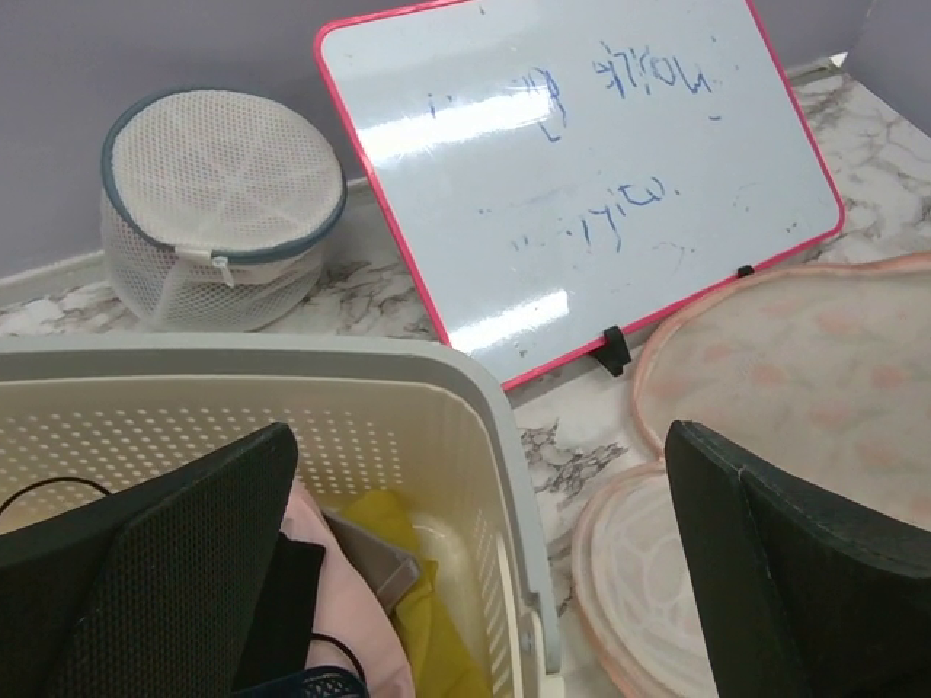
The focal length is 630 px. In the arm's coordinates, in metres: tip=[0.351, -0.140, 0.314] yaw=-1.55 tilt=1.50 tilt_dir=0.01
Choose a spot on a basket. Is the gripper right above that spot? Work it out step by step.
Basket: at (104, 407)
Spot straight below the gripper: (464, 647)
Error right in the picture ~ -0.181 m
Error up in the picture ~ 0.089 m
Picture right, in the arm's axes = (cos(yaw), sin(yaw)) = (cos(-1.55), sin(-1.55)) = (0.021, -1.000)
Picture up, in the arm's axes = (-sin(yaw), cos(yaw)) = (1.000, 0.021)
Move = error right * picture right + error up * picture up = -0.181 * (0.021, -1.000) + 0.089 * (1.000, 0.021) = (0.085, 0.183) m
New position = tip + move = (0.351, -0.140) + (0.085, 0.183) = (0.436, 0.043) m
Length of the move = sqrt(0.085**2 + 0.183**2) = 0.202 m
Lined up (within 0.02 m)? 0.202 >= 0.02, so no
